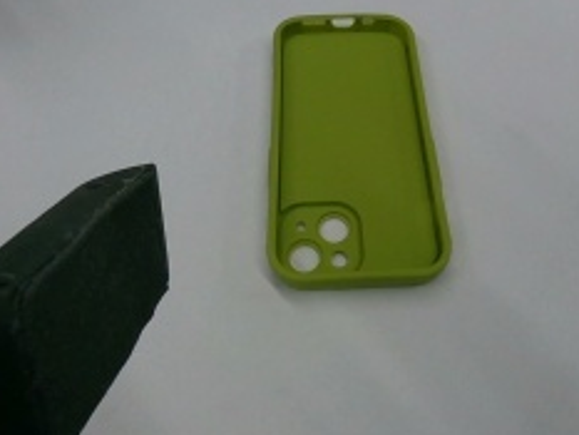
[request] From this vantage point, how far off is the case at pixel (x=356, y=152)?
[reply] 258 millimetres
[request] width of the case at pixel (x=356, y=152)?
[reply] 77 millimetres
